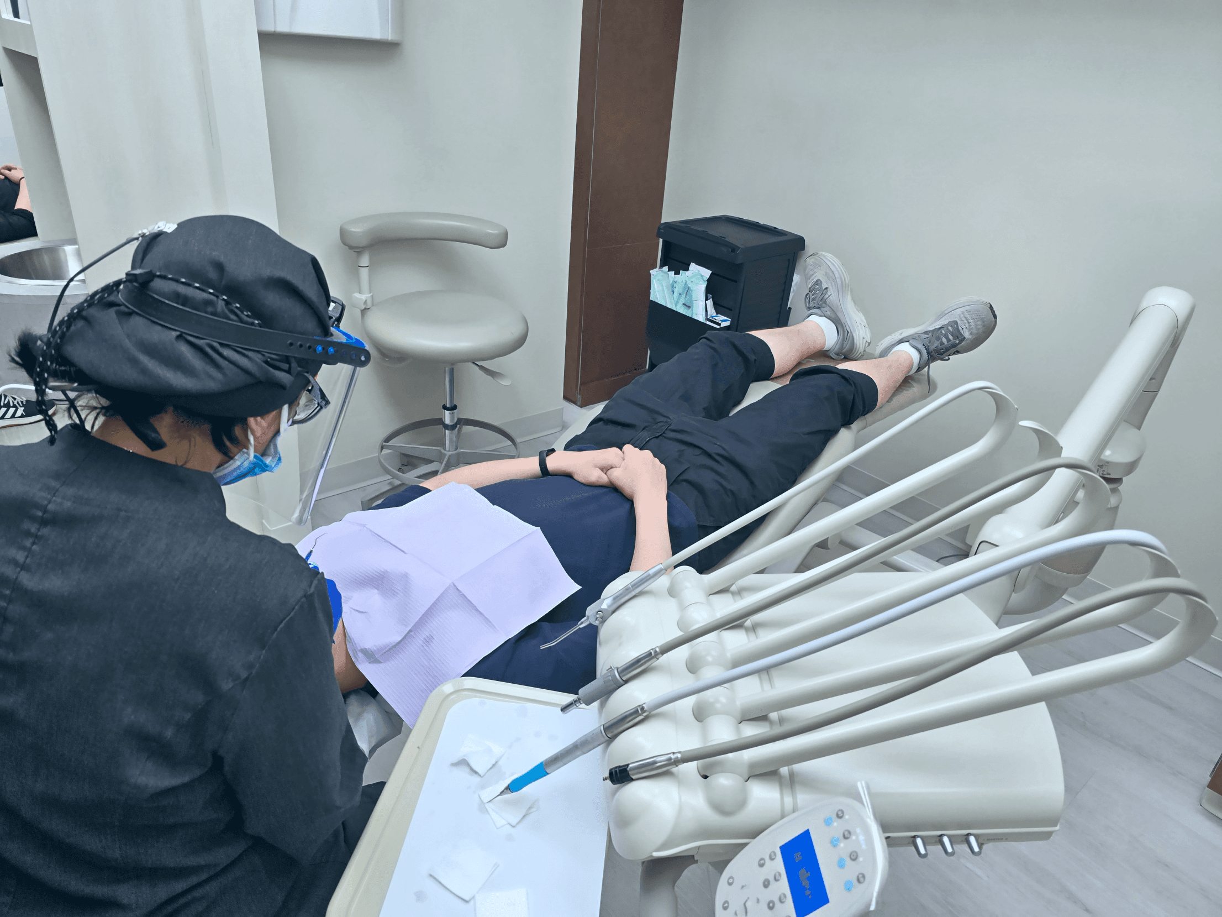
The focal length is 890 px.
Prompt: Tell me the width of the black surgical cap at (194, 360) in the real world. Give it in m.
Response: The black surgical cap at (194, 360): about 0.19 m.

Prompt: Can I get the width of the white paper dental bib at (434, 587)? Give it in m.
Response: Approximately 0.31 m.

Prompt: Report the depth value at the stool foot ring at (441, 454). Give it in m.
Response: Roughly 2.47 m.

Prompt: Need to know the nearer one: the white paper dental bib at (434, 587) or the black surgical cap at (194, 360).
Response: The closer one is the black surgical cap.

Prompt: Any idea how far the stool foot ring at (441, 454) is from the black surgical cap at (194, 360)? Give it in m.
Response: roughly 1.69 m

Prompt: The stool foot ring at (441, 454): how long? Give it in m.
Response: It's about 0.39 m long.

